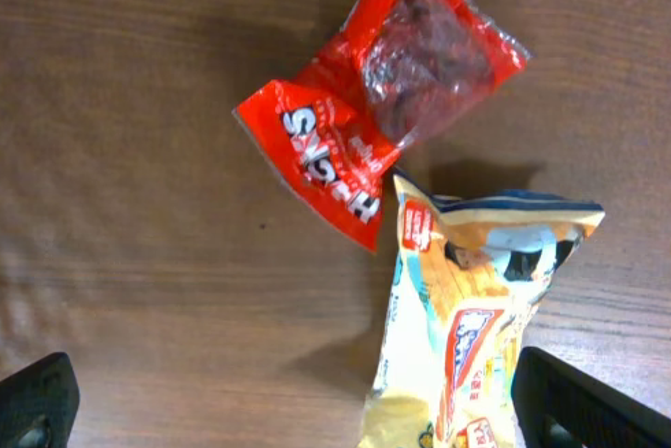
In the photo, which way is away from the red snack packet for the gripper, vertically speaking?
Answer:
down
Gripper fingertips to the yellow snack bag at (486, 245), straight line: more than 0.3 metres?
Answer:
Nope
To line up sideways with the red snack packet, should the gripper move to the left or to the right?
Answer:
right
